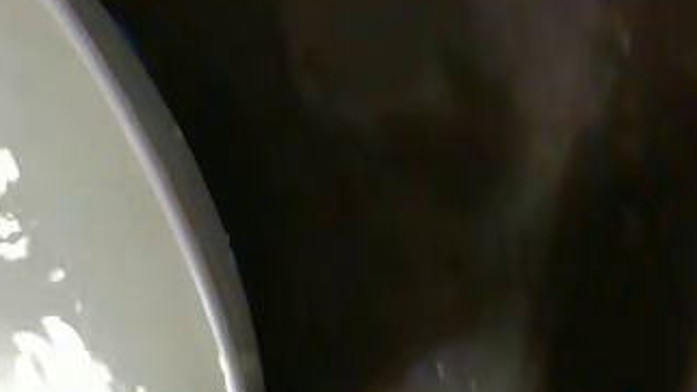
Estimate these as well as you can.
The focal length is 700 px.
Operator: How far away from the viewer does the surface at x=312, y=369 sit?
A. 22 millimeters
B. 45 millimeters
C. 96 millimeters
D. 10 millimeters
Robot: C
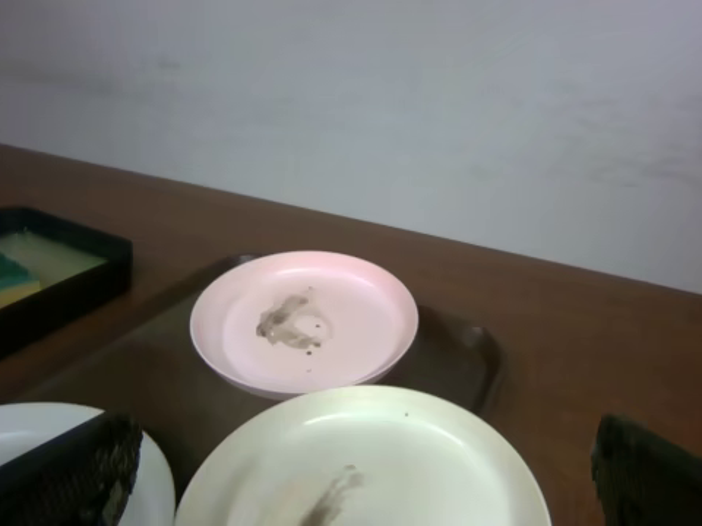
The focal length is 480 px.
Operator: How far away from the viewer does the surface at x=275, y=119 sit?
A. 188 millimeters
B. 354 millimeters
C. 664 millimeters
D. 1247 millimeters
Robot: C
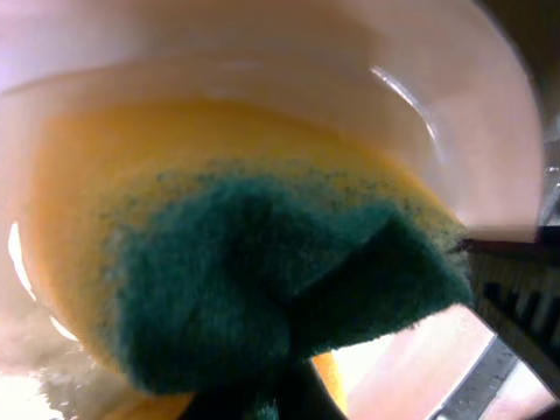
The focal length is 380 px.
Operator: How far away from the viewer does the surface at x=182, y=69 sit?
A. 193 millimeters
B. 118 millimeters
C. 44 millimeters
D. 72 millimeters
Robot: D
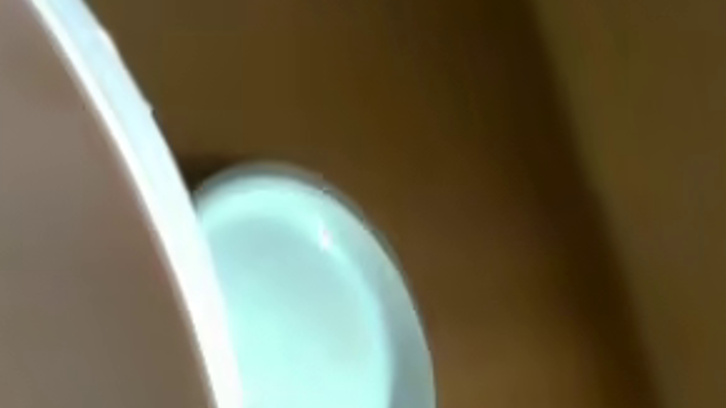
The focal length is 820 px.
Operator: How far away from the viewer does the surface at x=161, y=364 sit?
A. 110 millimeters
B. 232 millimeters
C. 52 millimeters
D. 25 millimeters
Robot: A
